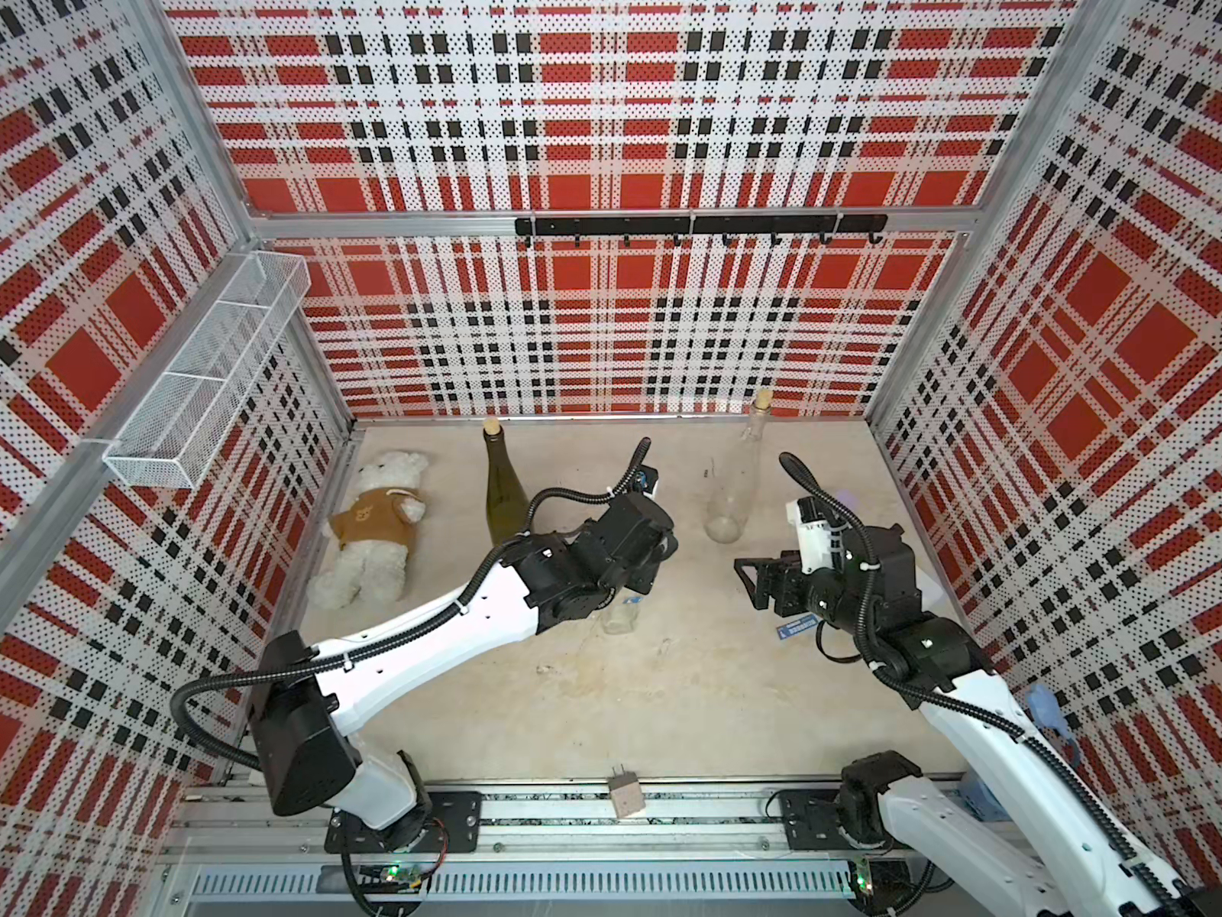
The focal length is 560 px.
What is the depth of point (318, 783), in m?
0.433
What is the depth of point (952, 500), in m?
1.028
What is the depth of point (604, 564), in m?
0.544
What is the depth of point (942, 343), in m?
1.054
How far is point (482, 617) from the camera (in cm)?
47.7
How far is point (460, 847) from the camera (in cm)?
72.8
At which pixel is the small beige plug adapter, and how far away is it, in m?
(627, 796), 0.753 m
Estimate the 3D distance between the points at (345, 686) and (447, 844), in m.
0.445
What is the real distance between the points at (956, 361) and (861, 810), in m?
0.774
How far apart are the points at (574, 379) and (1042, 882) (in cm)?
102.4
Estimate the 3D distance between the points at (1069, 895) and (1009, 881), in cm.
8.0
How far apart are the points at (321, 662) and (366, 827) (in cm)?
31.3
